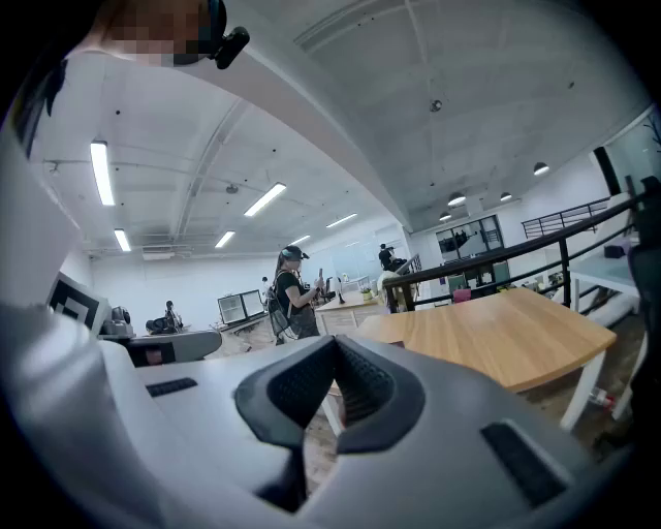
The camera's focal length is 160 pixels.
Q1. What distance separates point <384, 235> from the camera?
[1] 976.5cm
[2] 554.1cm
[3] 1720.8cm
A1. 2

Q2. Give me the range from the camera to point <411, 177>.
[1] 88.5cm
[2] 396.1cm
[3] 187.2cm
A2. 2

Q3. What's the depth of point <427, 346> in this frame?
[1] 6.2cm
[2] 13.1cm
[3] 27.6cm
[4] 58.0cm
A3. 4

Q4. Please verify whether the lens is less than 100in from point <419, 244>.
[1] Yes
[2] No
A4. 2

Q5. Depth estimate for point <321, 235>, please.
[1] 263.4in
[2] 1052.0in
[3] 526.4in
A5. 1

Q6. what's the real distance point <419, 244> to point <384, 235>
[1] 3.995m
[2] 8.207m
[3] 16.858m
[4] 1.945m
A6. 4

